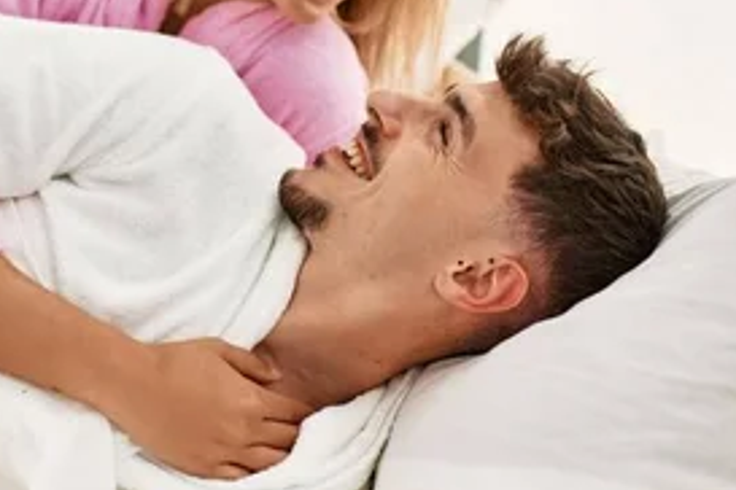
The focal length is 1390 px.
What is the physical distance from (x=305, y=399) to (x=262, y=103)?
0.48 m

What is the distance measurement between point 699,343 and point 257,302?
1.16 ft

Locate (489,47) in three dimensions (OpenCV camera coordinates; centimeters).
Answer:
(17, -29, 203)

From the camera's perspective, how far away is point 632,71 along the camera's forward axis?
5.79 ft

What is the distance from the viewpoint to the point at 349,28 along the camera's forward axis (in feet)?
5.34

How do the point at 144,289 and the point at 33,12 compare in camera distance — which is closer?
the point at 144,289

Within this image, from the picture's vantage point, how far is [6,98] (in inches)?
40.0

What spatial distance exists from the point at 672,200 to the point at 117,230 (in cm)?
43

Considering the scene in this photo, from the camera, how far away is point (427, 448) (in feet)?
3.17

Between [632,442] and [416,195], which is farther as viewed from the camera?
[416,195]

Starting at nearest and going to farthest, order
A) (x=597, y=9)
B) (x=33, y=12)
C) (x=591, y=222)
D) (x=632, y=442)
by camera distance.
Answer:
(x=632, y=442) → (x=591, y=222) → (x=33, y=12) → (x=597, y=9)

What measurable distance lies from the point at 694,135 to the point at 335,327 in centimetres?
70

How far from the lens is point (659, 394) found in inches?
34.5

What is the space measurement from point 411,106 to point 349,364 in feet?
0.70

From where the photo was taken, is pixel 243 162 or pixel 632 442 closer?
pixel 632 442

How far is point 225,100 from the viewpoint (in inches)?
43.8

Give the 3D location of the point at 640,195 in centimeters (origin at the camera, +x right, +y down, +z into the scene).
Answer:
(20, -4, 104)

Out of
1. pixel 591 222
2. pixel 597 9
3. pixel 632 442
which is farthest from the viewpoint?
pixel 597 9

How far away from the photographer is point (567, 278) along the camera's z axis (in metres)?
1.04

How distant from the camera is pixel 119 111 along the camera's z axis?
1.07m

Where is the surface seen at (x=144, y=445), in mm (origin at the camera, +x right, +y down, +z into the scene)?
(-164, 147, 1017)

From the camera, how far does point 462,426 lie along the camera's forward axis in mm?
946

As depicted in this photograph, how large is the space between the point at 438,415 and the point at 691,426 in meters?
0.19
